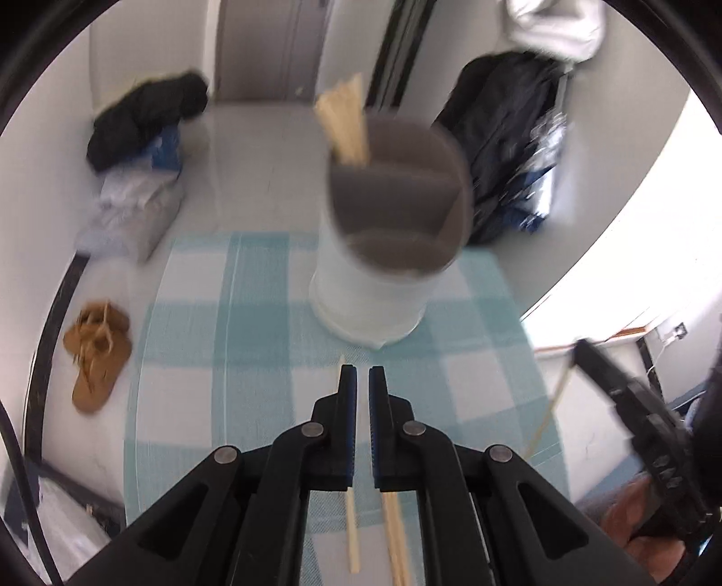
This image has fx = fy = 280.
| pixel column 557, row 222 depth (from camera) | 37.5 centimeters |
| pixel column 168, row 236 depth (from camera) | 78.4 centimeters |
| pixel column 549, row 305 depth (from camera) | 44.2 centimeters |
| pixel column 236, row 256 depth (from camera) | 28.2 centimeters |
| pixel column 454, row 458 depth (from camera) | 6.2 centimeters |
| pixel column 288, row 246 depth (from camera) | 30.7 centimeters |
